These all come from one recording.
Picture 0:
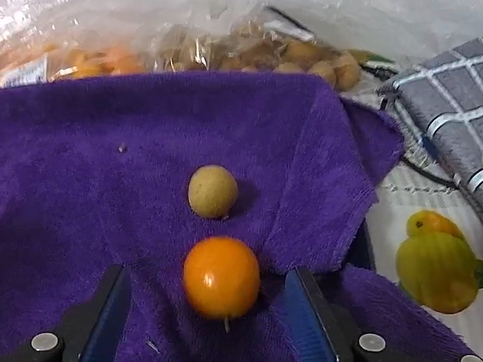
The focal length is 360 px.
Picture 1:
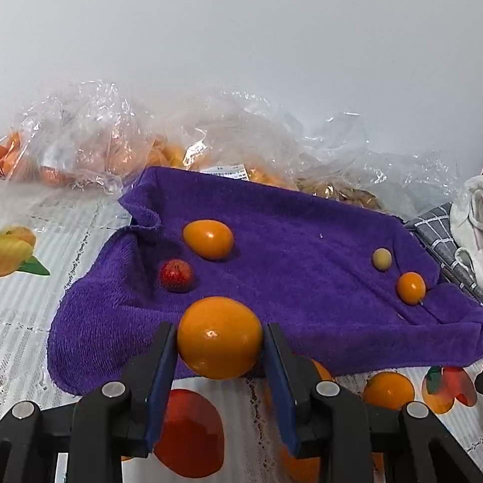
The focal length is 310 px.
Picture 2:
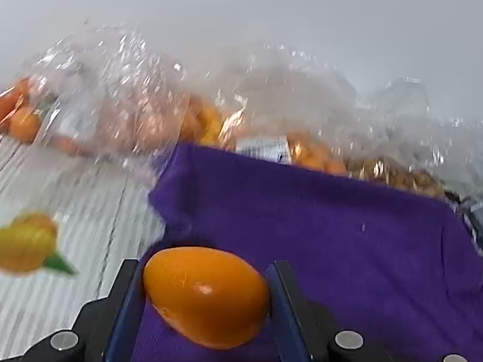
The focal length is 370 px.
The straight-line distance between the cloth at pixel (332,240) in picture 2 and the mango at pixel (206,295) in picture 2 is 26.2 centimetres.
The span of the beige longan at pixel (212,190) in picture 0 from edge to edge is 2.4 centimetres.
